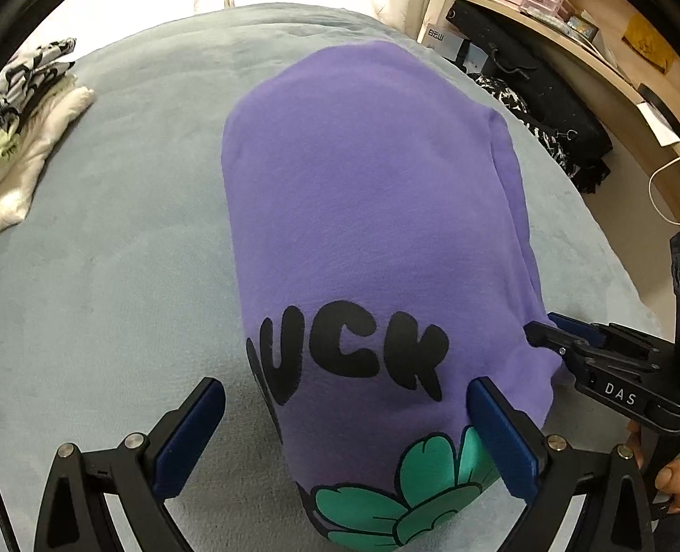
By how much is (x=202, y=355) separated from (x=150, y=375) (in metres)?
0.035

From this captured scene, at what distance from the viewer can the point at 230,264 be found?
0.179 m

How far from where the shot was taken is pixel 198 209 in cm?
19.8

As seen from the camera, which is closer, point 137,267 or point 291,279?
point 291,279

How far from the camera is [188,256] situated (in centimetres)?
17.6

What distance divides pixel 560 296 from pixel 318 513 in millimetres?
278

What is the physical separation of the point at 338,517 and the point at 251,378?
0.089 m

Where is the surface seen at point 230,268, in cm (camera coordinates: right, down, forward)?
(-7.1, -0.6, 17.7)

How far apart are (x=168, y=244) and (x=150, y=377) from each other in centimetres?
9.5

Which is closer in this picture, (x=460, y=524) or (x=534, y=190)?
(x=460, y=524)

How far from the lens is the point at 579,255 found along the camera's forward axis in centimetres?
26.7

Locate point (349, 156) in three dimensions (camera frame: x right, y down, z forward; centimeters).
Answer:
(0.4, -5.0, 11.4)

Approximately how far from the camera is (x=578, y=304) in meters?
0.223

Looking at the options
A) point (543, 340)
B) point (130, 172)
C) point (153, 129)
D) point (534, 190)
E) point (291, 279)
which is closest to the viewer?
point (291, 279)

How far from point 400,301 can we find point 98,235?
234mm

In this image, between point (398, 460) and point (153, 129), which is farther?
point (153, 129)

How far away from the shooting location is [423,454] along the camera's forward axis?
8.0 cm

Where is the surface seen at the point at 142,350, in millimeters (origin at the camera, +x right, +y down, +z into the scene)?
(-118, 42, 137)

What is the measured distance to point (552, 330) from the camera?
15.5 cm

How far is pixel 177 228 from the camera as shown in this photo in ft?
0.612

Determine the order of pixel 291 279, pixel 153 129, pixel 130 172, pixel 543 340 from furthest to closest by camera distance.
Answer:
pixel 153 129 > pixel 130 172 > pixel 543 340 > pixel 291 279

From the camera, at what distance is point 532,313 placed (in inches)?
6.61

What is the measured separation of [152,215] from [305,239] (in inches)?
6.44
